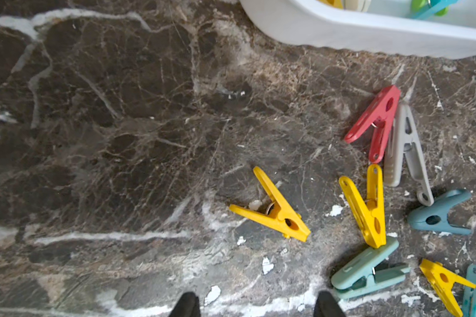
[request] If the image were flipped horizontally, which would be further left, the clothespins at 366,211 or the lone yellow peg at 274,211?
1) the clothespins
2) the lone yellow peg
[reply] 1)
[request] To stack the clothespins at 366,211 on top of the lone yellow peg at 274,211, which way across the picture must the clothespins at 366,211 be moved, right or left?
1) right
2) left
[reply] 2)
